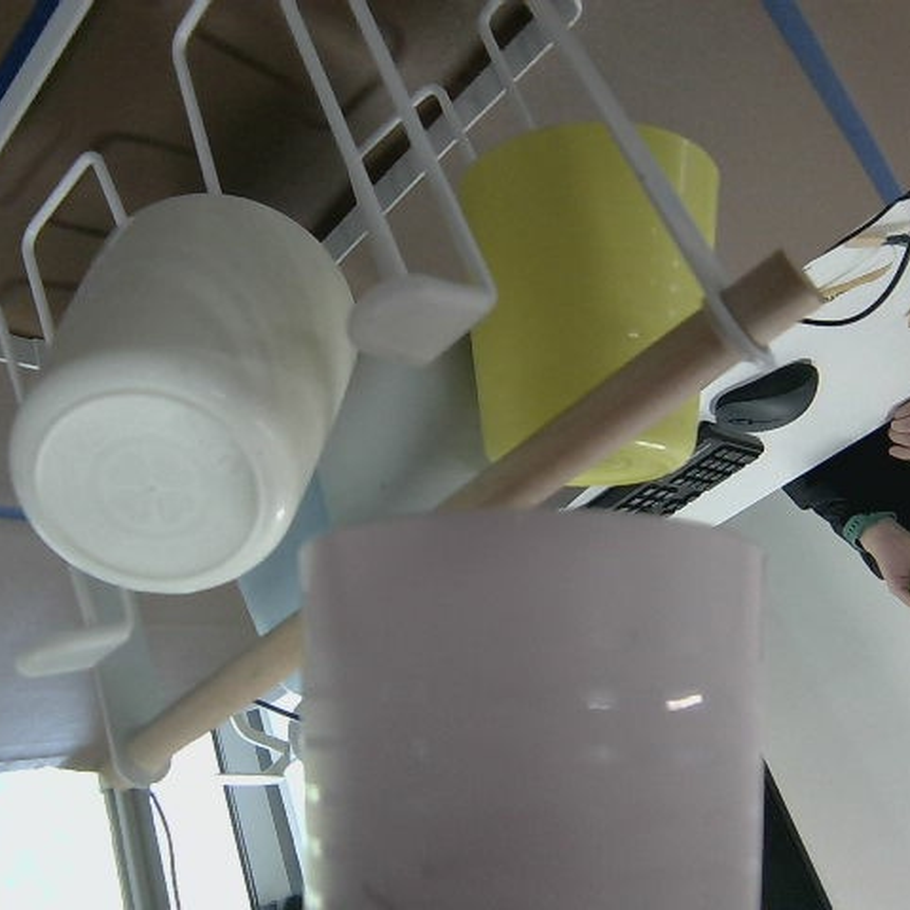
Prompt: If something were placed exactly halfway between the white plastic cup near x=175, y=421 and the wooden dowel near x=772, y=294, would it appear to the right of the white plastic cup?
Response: Yes

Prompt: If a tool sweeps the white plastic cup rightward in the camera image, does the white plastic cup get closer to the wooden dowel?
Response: Yes

